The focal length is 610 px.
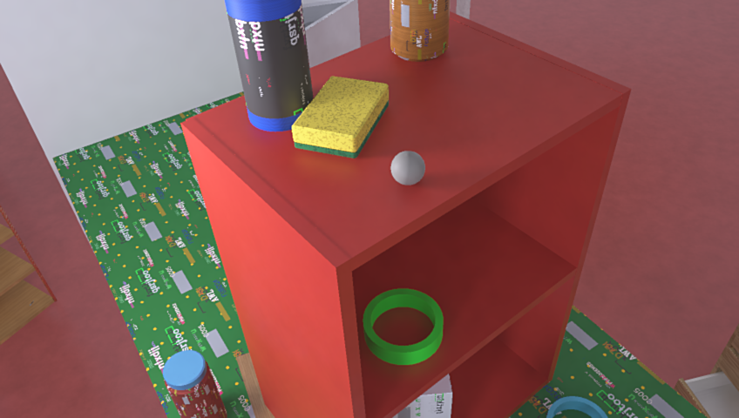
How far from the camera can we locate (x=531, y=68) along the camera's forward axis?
671 millimetres

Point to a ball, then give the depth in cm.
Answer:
(408, 167), 51.0 cm

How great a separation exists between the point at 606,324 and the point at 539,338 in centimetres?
120.0

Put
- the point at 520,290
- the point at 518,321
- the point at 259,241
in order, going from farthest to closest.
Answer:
the point at 518,321, the point at 520,290, the point at 259,241

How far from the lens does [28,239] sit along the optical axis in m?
2.44

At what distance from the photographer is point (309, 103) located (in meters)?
0.60

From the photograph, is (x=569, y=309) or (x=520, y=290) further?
(x=569, y=309)

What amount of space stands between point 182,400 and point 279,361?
0.648 ft

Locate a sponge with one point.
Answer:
(341, 117)

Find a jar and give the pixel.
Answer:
(193,386)

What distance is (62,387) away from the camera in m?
1.92

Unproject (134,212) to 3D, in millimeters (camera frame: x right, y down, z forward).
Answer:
(-516, 7, 1343)

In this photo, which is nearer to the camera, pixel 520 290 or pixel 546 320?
pixel 520 290

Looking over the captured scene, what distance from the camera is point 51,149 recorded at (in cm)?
150.0

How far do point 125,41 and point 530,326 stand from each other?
1.14m

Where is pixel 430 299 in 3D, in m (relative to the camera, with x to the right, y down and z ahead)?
(0.074, 0.109, 0.738)

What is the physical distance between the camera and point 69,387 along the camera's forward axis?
1.92 metres

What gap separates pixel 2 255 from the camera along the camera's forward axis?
2.12m

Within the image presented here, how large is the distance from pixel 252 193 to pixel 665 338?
181.1 centimetres

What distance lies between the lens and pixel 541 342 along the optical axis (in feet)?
3.07
